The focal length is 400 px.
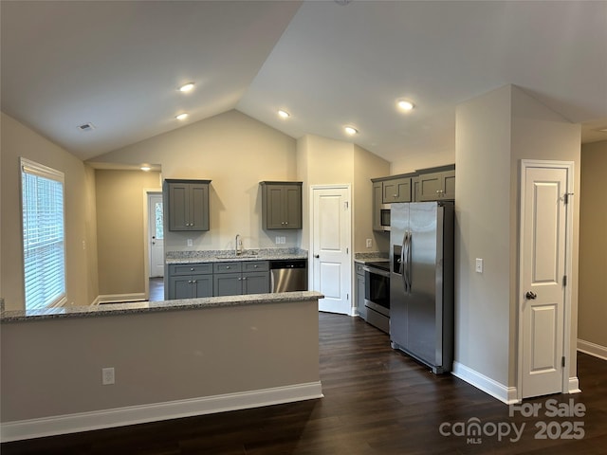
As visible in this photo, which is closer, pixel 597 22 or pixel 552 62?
pixel 597 22

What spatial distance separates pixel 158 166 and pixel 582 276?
6433 mm

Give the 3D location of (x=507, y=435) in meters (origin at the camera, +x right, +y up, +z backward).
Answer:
(1.54, -1.57, -3.00)

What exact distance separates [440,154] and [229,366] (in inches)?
151

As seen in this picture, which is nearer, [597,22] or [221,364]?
[597,22]

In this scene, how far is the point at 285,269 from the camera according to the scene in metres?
6.87

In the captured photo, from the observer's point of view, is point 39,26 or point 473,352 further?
point 473,352

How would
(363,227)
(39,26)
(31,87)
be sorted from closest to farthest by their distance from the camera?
(39,26) < (31,87) < (363,227)

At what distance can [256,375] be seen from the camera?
343 cm

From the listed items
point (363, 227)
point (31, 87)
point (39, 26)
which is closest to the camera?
point (39, 26)

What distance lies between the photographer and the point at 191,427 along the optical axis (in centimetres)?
306

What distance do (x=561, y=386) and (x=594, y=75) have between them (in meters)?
2.71

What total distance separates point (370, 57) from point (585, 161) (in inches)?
118

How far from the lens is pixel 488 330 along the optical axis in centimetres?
370

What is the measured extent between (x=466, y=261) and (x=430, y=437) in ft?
5.67

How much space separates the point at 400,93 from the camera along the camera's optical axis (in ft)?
14.0

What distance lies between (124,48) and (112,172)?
531cm

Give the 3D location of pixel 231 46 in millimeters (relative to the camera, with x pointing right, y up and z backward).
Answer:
(-665, 1679, -3703)

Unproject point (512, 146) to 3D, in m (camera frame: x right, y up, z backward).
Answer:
(1.81, 0.70, -3.46)

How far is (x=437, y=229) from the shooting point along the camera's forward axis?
4.04 metres

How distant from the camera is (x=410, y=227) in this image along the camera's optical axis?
4504 millimetres

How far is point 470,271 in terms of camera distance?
3908 millimetres

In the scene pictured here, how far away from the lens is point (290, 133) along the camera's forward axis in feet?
23.7
